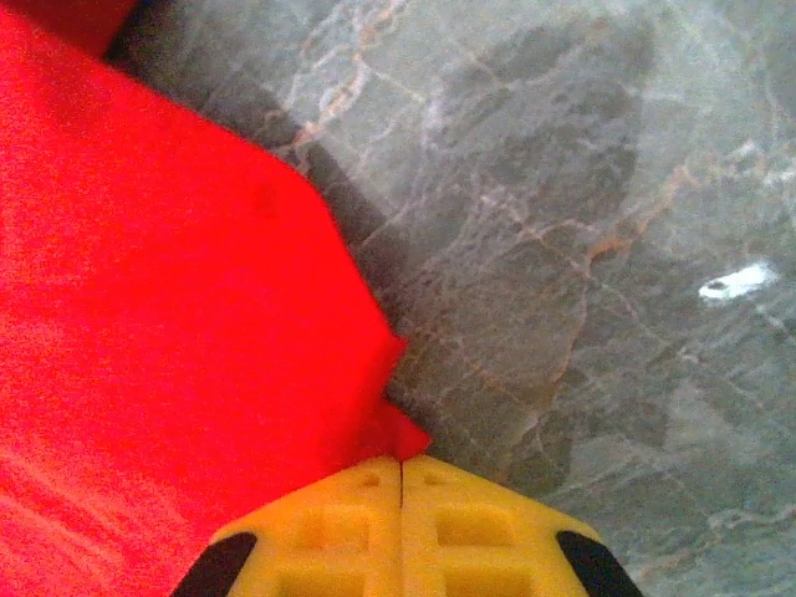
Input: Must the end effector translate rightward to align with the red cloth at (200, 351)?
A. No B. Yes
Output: A. No
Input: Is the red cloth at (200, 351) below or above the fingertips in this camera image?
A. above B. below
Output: A. above
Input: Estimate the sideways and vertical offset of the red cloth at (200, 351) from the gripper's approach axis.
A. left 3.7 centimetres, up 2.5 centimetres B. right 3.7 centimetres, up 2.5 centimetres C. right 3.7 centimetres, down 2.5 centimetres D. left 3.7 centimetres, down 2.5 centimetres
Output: A. left 3.7 centimetres, up 2.5 centimetres
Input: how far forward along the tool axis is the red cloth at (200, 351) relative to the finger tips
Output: 0.6 centimetres
